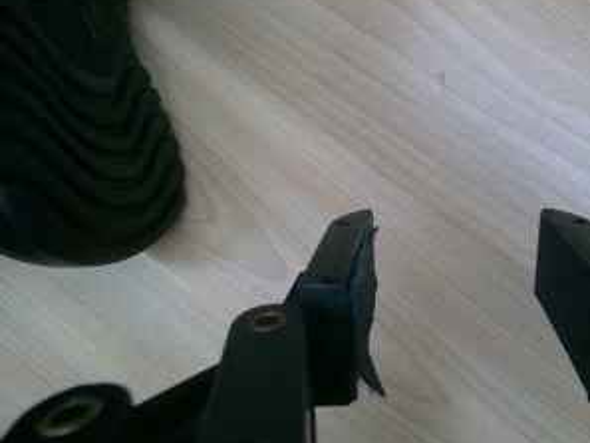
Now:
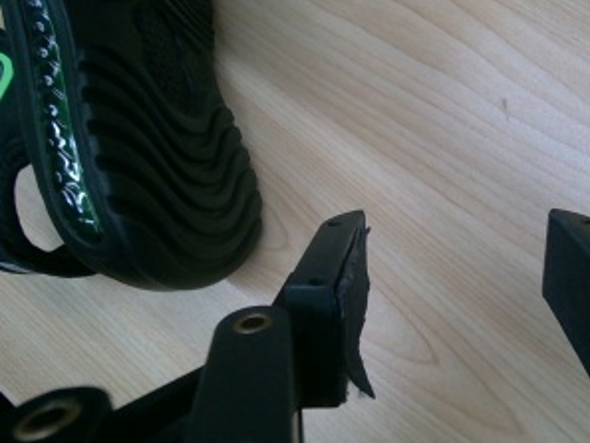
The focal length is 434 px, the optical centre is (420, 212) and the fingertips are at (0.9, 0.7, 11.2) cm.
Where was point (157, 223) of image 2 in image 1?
[52, 195]
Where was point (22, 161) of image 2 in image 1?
out of view
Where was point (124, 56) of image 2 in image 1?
[0, 1]
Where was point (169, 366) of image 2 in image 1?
[82, 343]
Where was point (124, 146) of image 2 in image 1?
[7, 110]
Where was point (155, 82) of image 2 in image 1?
[48, 34]
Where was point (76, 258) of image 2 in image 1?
out of view
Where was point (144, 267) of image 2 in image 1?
[36, 243]
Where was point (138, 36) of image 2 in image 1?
out of view
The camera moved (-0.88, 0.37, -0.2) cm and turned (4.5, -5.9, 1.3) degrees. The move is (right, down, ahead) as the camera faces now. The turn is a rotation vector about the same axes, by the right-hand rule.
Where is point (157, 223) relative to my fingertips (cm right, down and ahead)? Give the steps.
In image 1: (52, 195)
Lens distortion: small
Without the rotation = (52, 195) rotated by (-4.5, 5.9, -1.3) degrees = (123, 236)
Shift in x = 123 - 157 = -34 px
Pixels from centre = 123 - 420 = -297 px
Depth = (focal length * move right - pixels from centre * move ahead) / shift = (434 * (-0.88) - (-297) * (-0.2)) / (-34) = (-381.92 - 59.4) / (-34) = -441.32 / (-34) = 13.0 cm
Right of the camera = (x - centre x) * depth / focal length = (157 - 420) * 13.0 / 434 = -7.9 cm
Down from the camera = (y - centre y) * depth / focal length = (223 - 212) * 13.0 / 434 = 0.3 cm
From the fingertips = (right, down, depth) - fingertips = (-7.9, 0.3, 13.0) - (0.9, 0.7, 11.2) = (-8.8, -0.4, 1.8) cm
Would closing now pinch that exact spot? no
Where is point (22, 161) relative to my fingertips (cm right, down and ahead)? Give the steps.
In image 1: out of view, so can't triangulate
Estimated depth: about 13.1 cm
Right of the camera = (x - centre x) * depth / focal length = (22 - 420) * 13.1 / 434 = -12.0 cm
Down from the camera = (y - centre y) * depth / focal length = (161 - 212) * 13.1 / 434 = -1.5 cm
From the fingertips = (right, down, depth) - fingertips = (-12.0, -1.5, 13.1) - (0.9, 0.7, 11.2) = (-12.9, -2.2, 1.9) cm
Would closing now pinch that exact spot? no
